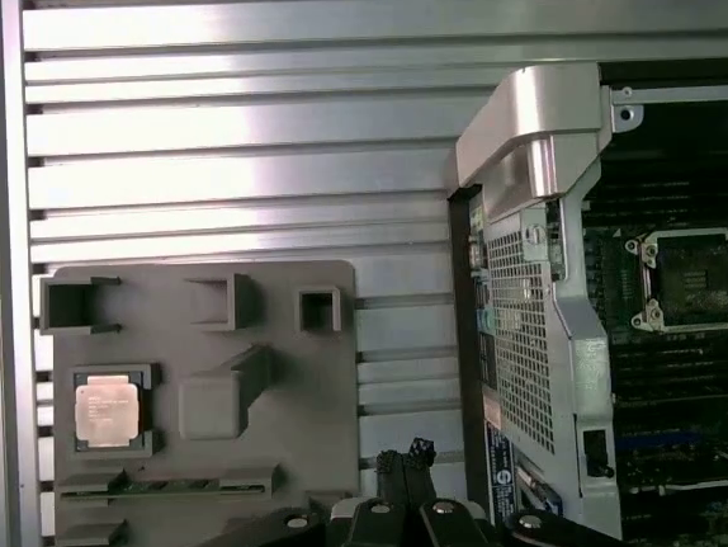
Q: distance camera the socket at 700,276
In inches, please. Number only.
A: 14.4
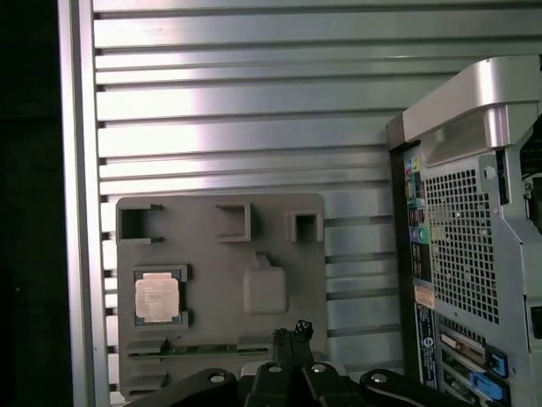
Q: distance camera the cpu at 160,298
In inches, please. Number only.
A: 13.6
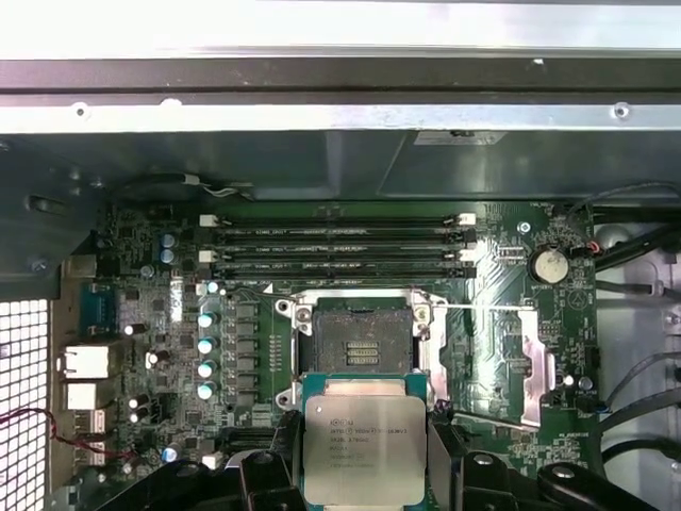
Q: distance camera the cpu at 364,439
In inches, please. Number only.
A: 5.8
